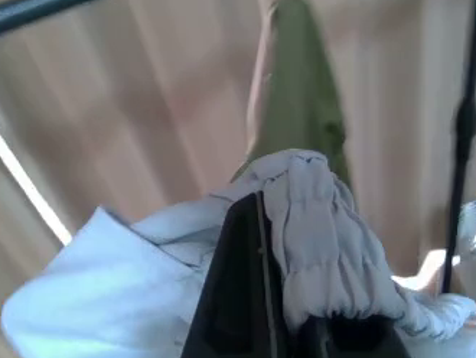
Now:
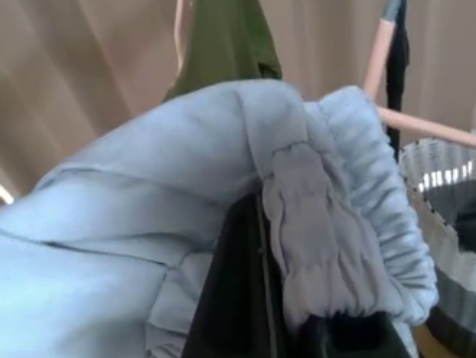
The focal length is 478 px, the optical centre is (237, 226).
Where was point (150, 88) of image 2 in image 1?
[211, 139]
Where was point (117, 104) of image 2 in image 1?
[177, 153]
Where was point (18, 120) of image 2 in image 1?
[82, 166]
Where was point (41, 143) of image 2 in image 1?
[102, 187]
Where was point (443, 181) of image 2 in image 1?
out of view
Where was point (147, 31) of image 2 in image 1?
[212, 85]
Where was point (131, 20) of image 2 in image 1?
[198, 76]
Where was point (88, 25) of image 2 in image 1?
[157, 79]
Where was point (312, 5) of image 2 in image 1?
[376, 62]
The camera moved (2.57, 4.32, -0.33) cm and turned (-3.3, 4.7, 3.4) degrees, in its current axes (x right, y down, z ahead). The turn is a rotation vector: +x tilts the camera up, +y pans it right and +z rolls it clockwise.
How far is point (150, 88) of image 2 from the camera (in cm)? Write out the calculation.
Match in image 1: (211, 139)
Lens distortion: small
Corrected for the turn = (211, 139) rotated by (3.3, -4.7, -3.4) degrees = (165, 112)
Disparity in y = 112 - 88 = 24 px
Pixels from centre = 112 - 226 = -114 px
Depth = (focal length * move down - pixels from centre * move ahead) / disparity = (478 * 4.32 - (-114) * (-0.33)) / 24 = (2064.96 - 37.62) / 24 = 2027.34 / 24 = 84.5 cm
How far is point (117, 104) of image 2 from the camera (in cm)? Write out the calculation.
Match in image 1: (177, 153)
Lens distortion: small
Corrected for the turn = (177, 153) rotated by (3.3, -4.7, -3.4) degrees = (131, 128)
Disparity in y = 128 - 104 = 24 px
Pixels from centre = 128 - 226 = -98 px
Depth = (focal length * move down - pixels from centre * move ahead) / disparity = (478 * 4.32 - (-98) * (-0.33)) / 24 = (2064.96 - 32.34) / 24 = 2032.62 / 24 = 84.7 cm
